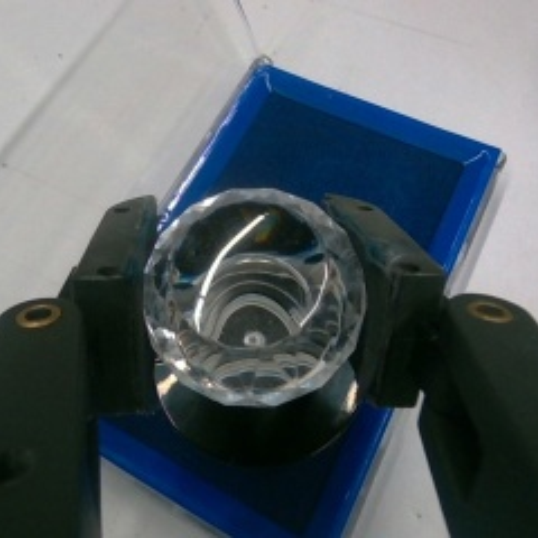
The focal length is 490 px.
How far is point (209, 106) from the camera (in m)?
0.18
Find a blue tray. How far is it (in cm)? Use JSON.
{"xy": [308, 142], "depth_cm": 15.5}
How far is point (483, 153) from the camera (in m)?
0.15
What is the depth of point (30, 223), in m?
0.17
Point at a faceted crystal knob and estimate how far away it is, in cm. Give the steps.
Location: (240, 355)
Endpoints: (144, 297), (364, 297)
Apparent size = 364 - 144 = 220 px
True size ~ 3.9 cm
Distance = focal length * true size / apparent size = 490 * 3.9 / 220 = 8.7 cm
